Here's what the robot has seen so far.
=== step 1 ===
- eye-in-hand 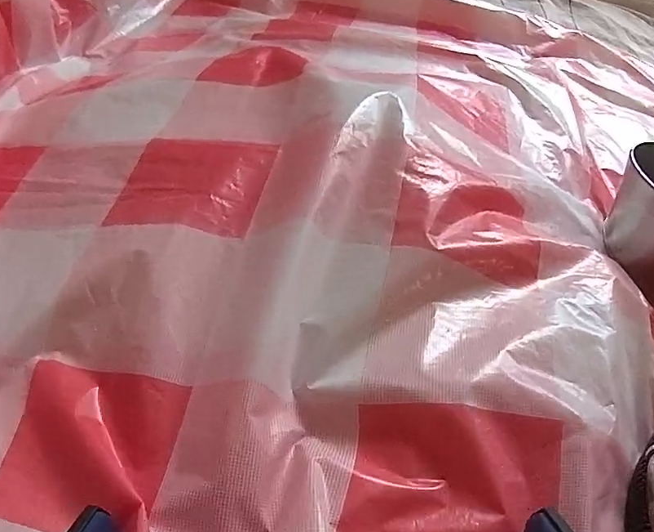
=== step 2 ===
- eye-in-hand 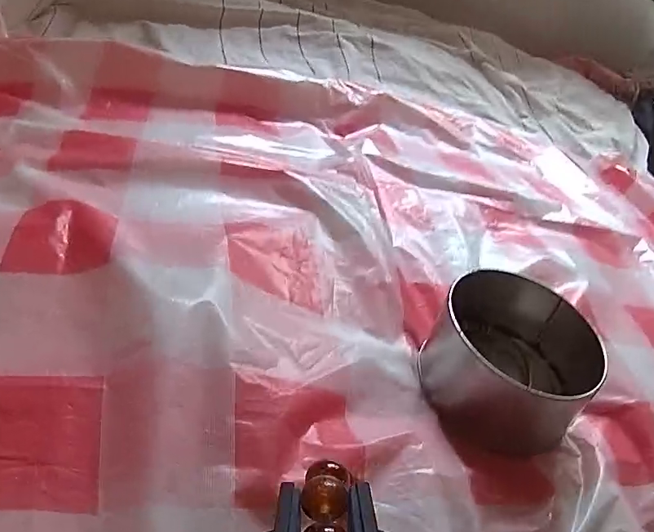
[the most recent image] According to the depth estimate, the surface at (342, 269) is 11.4 in from the camera.
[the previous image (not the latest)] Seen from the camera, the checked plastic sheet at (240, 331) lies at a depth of 5.6 in.
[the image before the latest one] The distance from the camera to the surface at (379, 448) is 4.7 in.
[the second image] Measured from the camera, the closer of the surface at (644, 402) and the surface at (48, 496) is the surface at (48, 496).
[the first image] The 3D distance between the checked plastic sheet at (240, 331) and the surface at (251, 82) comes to 6.2 in.
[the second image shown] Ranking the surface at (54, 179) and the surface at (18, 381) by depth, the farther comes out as the surface at (54, 179).
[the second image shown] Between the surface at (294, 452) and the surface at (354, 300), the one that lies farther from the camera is the surface at (354, 300).
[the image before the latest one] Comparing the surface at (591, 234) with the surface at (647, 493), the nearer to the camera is the surface at (647, 493).
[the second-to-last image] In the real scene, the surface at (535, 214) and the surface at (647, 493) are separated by 5.0 in, point to point.
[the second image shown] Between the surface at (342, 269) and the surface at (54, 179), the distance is 7.1 in.
